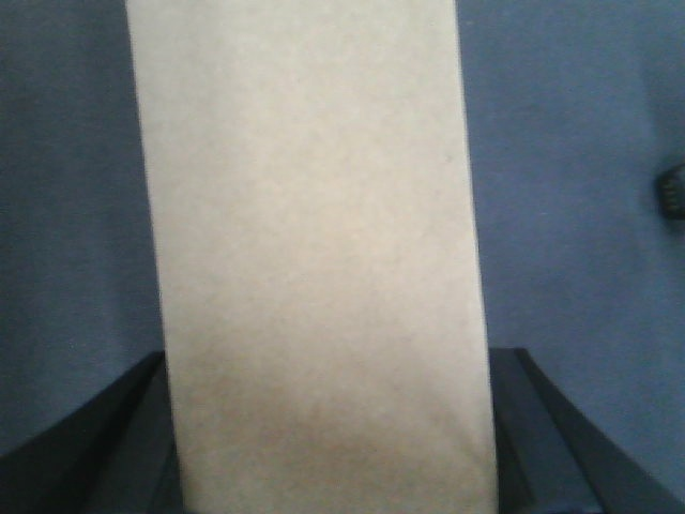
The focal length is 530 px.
So how far away from us is the box @ (x=309, y=246) in this picture, in meters?
0.084 metres
Give an estimate of the distance between the spot at pixel (x=609, y=450) and the box @ (x=309, y=246). Give it in meters.
0.051 metres
In this picture, how far from the camera is the spot at pixel (x=389, y=306), in meters?
0.084 metres
